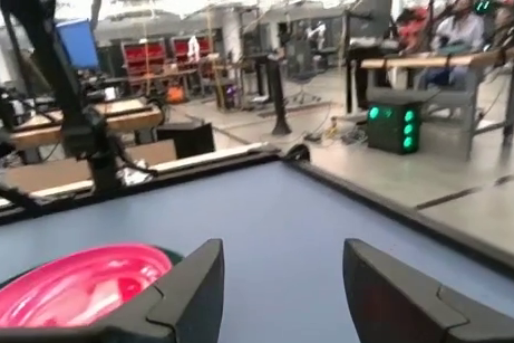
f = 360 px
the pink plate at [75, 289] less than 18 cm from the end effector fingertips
nope
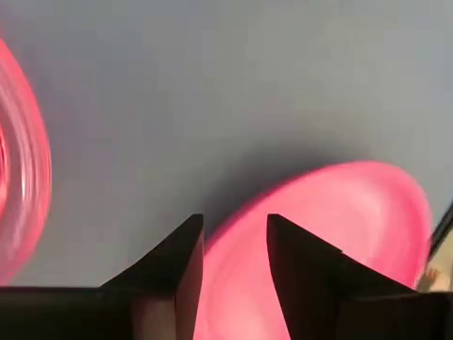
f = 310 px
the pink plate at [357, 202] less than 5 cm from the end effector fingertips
nope
